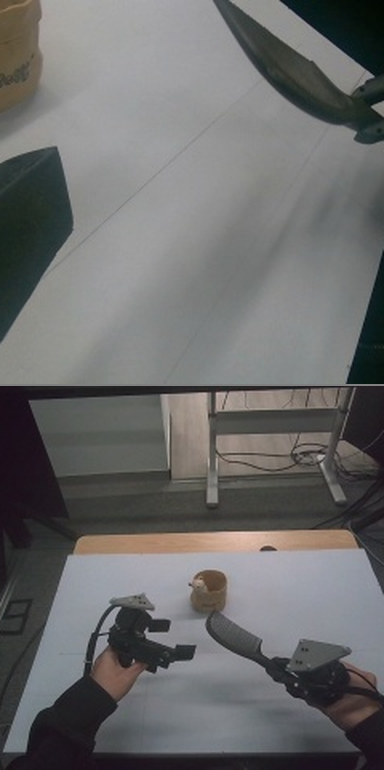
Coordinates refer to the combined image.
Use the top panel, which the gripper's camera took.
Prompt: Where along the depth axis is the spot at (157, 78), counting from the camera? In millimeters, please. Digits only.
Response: 323

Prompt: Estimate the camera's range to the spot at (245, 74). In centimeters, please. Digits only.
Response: 37.6

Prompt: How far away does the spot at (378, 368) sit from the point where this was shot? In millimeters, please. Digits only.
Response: 255

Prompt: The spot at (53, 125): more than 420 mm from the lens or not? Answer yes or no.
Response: No.

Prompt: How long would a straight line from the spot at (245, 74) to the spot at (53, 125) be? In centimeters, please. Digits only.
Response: 21.3

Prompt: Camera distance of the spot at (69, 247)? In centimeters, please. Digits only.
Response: 22.0

